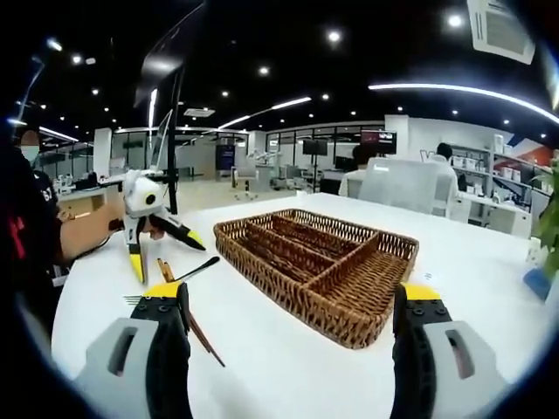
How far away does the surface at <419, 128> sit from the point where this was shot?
around 379.1 centimeters
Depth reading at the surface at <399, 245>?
around 32.0 centimeters
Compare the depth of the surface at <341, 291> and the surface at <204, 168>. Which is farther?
the surface at <204, 168>
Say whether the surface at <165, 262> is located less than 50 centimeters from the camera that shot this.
yes
